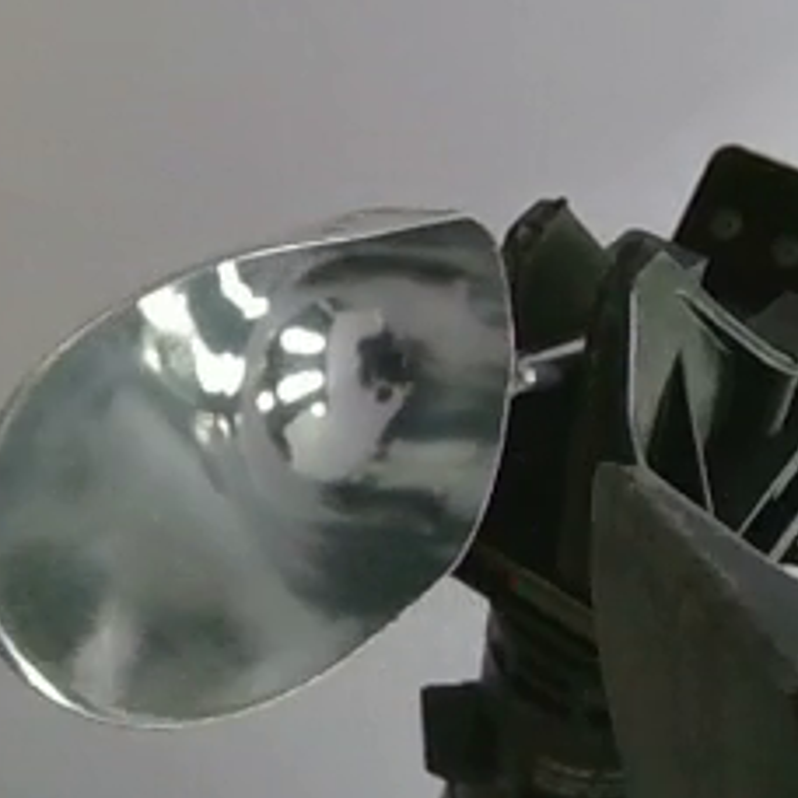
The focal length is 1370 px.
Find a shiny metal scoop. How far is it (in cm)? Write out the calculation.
Position in the image: (246, 467)
Opposite edges: (185, 273), (320, 670)
Size in the image = √((320 - 185)² + (670 - 273)²) = 419 px
Physical size ≈ 5.5 cm
Depth = focal length × physical size / size in the image = 1370 × 5.5 / 419 = 18.0 cm
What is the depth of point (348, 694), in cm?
79.4
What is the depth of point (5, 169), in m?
0.734
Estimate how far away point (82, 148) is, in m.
0.734
